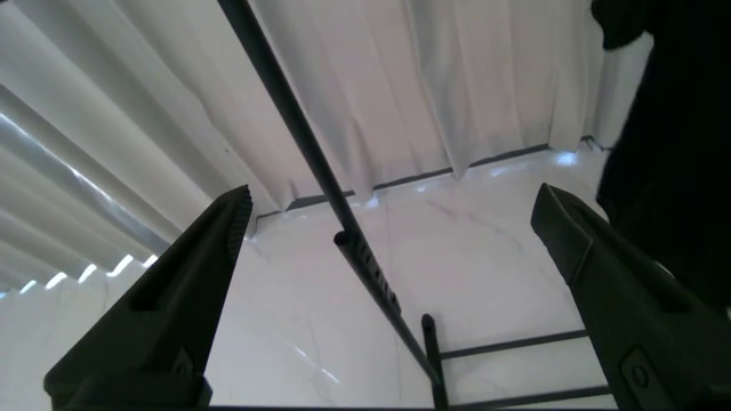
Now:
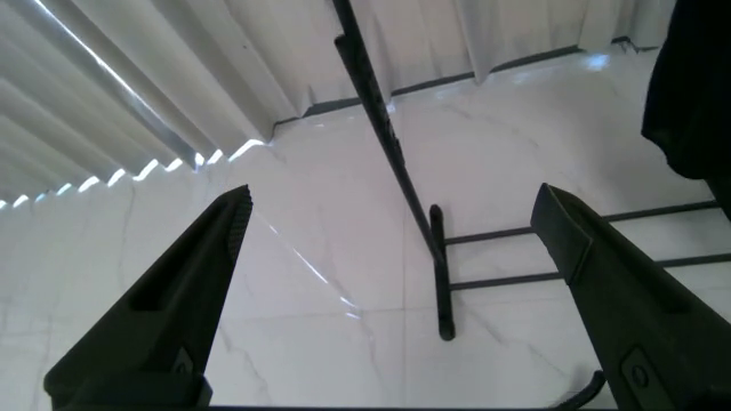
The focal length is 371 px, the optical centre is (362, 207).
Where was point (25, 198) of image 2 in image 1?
out of view
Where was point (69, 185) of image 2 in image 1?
[33, 282]
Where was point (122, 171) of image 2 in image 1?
[94, 267]
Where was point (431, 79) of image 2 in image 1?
[411, 175]
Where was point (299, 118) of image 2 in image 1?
[282, 211]
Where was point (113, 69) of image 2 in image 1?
[90, 179]
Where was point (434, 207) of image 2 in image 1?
[426, 317]
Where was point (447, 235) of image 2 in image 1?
[441, 349]
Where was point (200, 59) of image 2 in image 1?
[181, 168]
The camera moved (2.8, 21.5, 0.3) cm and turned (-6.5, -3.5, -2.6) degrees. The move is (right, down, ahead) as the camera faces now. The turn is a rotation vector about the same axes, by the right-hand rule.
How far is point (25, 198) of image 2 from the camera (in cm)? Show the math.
Match in image 1: out of view, so can't triangulate
Depth ≈ 206.5 cm
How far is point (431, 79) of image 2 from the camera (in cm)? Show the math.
Match in image 1: (411, 175)
Lens distortion: small
With the camera's turn undone = (411, 175) rotated by (6.5, 3.5, 2.6) degrees = (438, 134)
Parallax in y = 134 - 79 = 55 px
Pixels from centre = 134 - 207 = -73 px
Depth = (focal length × move down - pixels from centre × move ahead) / parallax = (371 × 21.5 - (-73) × 0.3) / 55 = (7976.5 - (-21.9)) / 55 = 7998.4 / 55 = 145.4 cm
